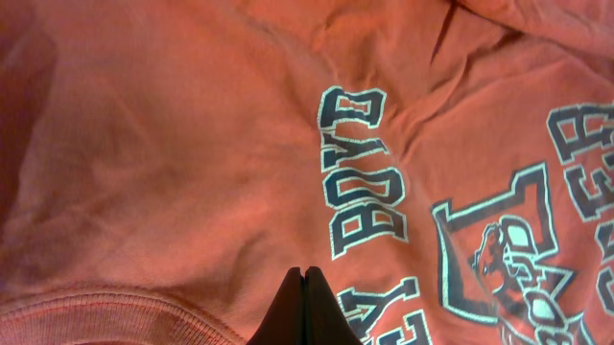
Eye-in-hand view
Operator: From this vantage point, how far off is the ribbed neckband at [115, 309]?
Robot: 124mm
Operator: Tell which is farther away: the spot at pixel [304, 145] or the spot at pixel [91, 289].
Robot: The spot at pixel [304, 145]
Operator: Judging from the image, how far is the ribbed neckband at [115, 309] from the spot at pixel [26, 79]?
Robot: 99mm
